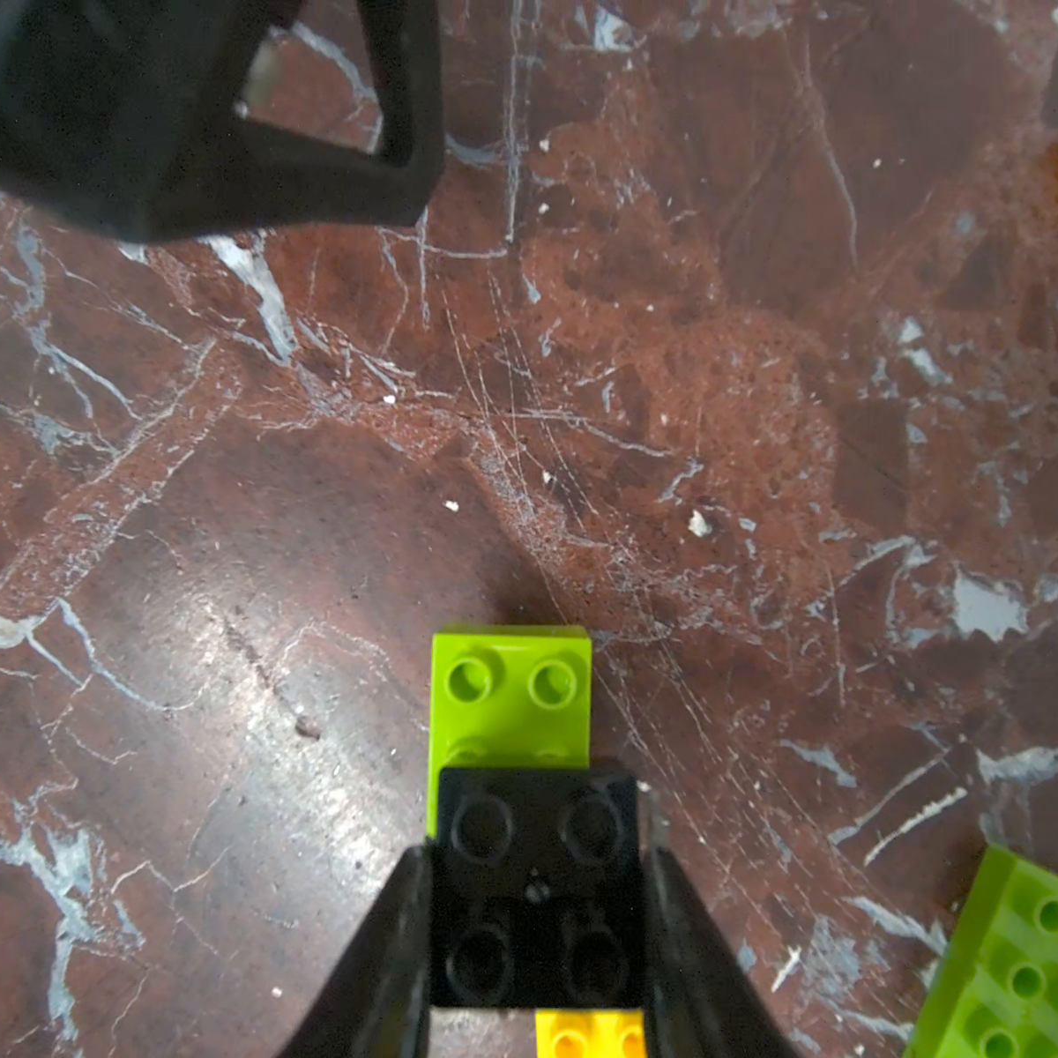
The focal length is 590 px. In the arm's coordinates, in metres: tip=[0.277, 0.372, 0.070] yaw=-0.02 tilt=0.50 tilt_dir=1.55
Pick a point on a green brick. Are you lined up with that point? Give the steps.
Green brick: at (1042, 942)
Spot straight below the gripper: (539, 868)
Offset right in the picture ≈ 0.124 m
Offset up in the picture ≈ -0.041 m
Picture right, in the arm's axes = (cos(yaw), sin(yaw)) = (cos(-0.02), sin(-0.02)) = (1.000, -0.020)
Picture up, in the arm's axes = (-sin(yaw), cos(yaw)) = (0.020, 1.000)
Move = offset right · picture right + offset up · picture up = 0.124 · (1.000, -0.020) + (-0.041) · (0.020, 1.000) = (0.123, -0.043) m
New position = tip + move = (0.277, 0.372) + (0.123, -0.043) = (0.400, 0.329) m
Distance to move = √(0.123² + (-0.043)²) = 0.130 m
Lined up (within 0.02 m)? 0.130 ≥ 0.02, so no
